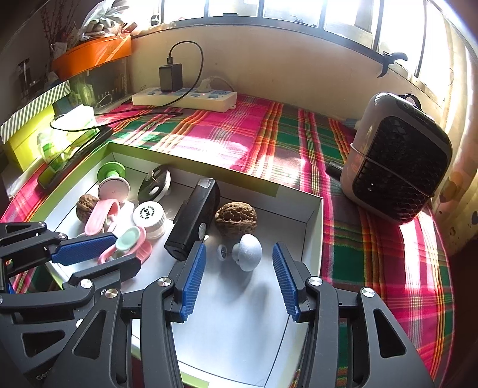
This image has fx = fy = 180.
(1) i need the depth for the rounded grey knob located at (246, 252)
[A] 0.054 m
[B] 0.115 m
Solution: B
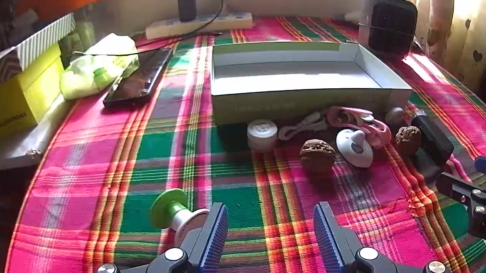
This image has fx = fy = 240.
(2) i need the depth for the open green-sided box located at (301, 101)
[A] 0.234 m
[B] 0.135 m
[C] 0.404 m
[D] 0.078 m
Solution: A
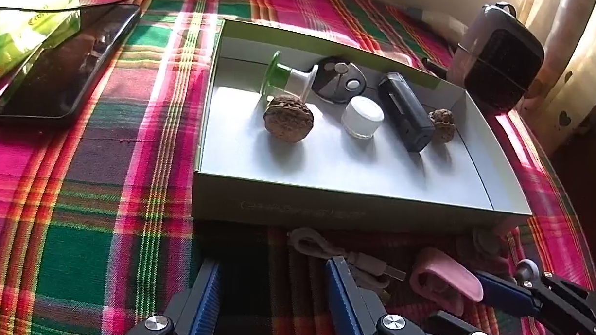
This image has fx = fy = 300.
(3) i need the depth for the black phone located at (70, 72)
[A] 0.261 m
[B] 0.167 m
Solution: B
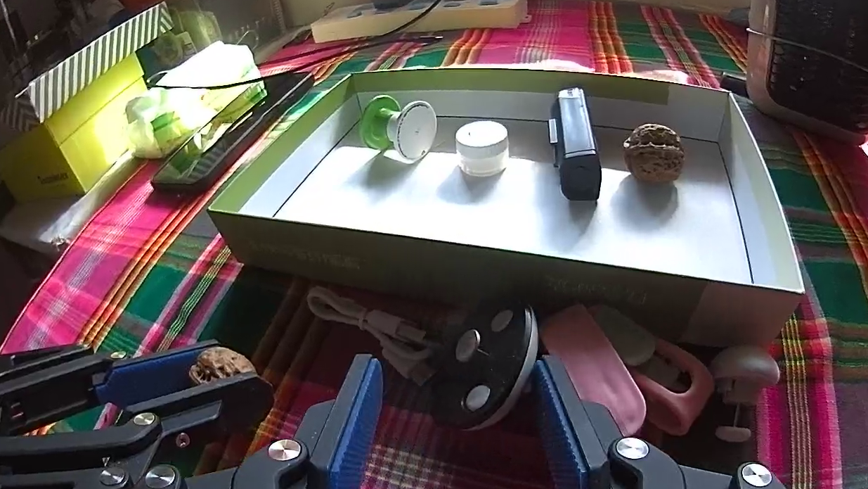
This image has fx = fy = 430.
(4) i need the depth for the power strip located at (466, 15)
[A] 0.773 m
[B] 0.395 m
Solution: B
